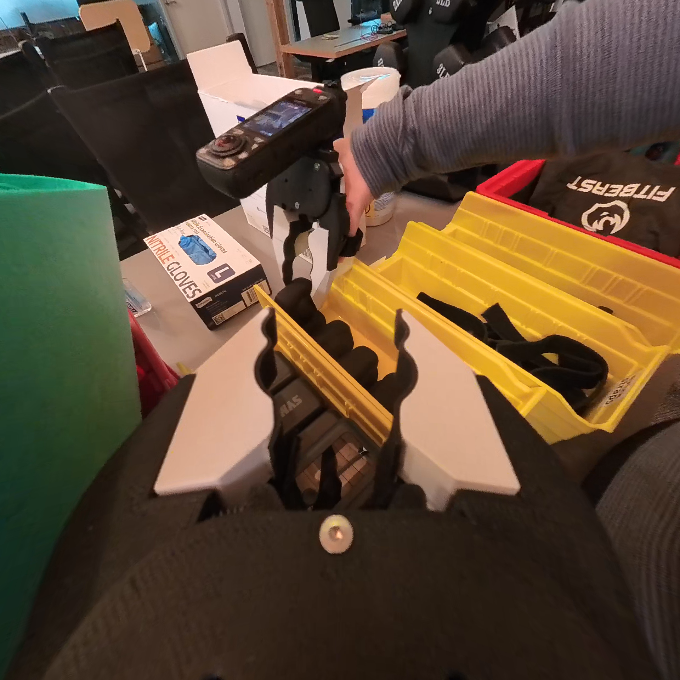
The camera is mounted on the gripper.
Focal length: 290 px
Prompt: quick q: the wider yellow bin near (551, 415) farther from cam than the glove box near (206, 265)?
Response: nope

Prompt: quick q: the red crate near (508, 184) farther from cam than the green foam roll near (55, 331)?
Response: yep

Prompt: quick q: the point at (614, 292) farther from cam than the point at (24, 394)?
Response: yep

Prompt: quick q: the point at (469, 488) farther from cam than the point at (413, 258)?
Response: nope

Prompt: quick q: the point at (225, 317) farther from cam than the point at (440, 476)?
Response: yep

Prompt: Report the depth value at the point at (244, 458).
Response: 6.6 centimeters

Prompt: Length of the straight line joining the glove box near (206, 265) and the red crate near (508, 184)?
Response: 45.9 centimeters

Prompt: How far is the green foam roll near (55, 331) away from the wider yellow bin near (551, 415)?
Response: 31.0 centimeters

